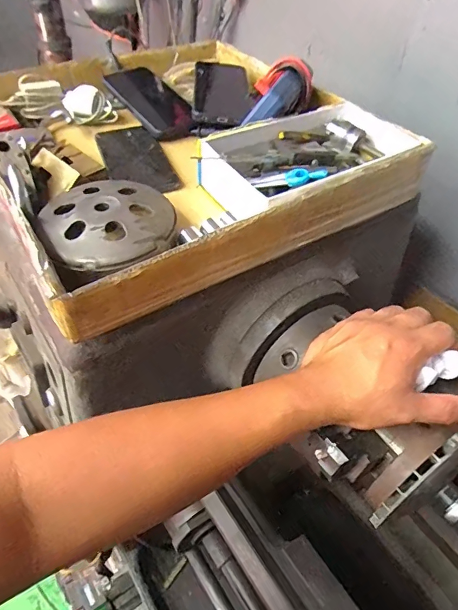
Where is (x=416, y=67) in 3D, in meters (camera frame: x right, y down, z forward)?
(0.316, -0.402, 0.730)

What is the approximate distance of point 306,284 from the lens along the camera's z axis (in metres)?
0.467

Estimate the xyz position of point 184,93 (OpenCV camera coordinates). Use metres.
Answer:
(-0.065, -0.315, 0.641)

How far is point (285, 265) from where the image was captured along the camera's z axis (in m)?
0.462

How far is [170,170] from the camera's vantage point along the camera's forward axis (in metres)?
0.499

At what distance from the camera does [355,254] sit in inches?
21.54

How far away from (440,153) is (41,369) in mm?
733

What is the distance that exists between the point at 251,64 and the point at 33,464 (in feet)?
2.095

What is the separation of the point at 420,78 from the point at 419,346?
1.919 ft

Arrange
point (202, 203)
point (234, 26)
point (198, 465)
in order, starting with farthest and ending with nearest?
1. point (234, 26)
2. point (202, 203)
3. point (198, 465)

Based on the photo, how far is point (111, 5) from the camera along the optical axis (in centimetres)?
109.1

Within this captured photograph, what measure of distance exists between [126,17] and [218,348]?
45.06 inches

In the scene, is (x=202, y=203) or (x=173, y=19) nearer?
(x=202, y=203)

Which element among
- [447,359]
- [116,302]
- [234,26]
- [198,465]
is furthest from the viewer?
[234,26]

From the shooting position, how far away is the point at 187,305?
0.405 m

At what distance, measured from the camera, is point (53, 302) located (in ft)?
1.038

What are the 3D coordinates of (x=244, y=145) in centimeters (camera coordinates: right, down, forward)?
(1.8, -18.4, 49.8)

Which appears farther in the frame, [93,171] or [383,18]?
[383,18]

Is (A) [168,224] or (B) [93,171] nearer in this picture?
(A) [168,224]

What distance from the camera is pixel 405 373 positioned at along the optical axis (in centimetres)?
35.8

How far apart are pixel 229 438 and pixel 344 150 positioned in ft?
1.209

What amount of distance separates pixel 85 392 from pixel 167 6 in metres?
1.065

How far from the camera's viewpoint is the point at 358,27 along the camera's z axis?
0.774 m
